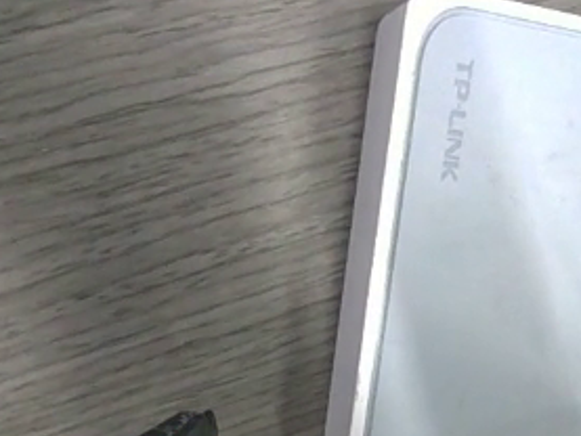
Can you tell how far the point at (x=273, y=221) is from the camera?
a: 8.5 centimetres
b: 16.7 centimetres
b: 16.7 centimetres
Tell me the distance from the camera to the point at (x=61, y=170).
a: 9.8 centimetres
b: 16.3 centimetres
b: 16.3 centimetres
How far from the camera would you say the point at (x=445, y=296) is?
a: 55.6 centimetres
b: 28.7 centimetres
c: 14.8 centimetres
c: 14.8 centimetres
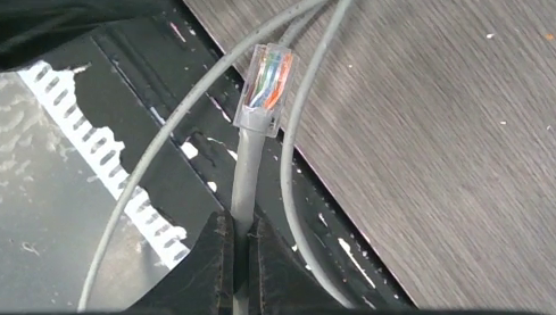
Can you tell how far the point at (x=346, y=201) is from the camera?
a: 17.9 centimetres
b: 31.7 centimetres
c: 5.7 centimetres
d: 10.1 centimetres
b: 31.7 centimetres
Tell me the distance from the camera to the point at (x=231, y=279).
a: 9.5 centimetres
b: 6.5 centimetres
a: 9.5 centimetres
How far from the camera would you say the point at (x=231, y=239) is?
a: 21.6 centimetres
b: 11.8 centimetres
b: 11.8 centimetres
